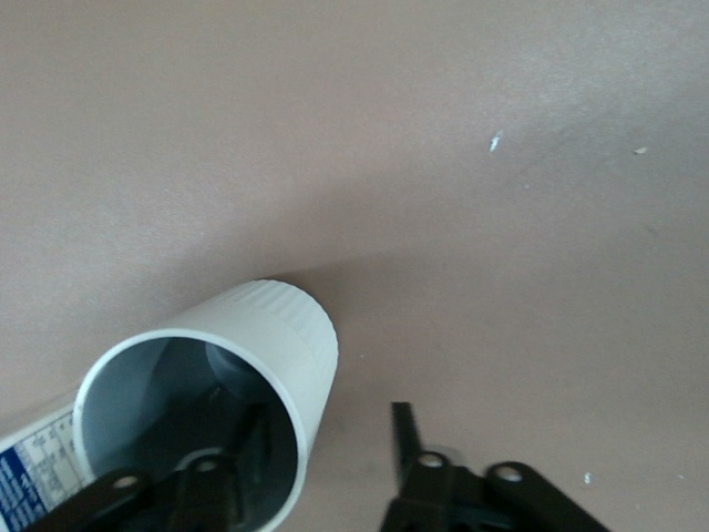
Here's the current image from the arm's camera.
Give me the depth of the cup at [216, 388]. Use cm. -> 22cm or so.
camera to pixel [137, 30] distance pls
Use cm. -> I'd say 21cm.
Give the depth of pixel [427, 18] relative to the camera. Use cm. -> Its depth is about 20cm.
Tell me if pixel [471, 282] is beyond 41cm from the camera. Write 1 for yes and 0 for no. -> 0
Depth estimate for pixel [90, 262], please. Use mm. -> Depth: 238mm.
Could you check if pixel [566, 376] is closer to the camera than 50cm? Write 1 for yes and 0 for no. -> 1
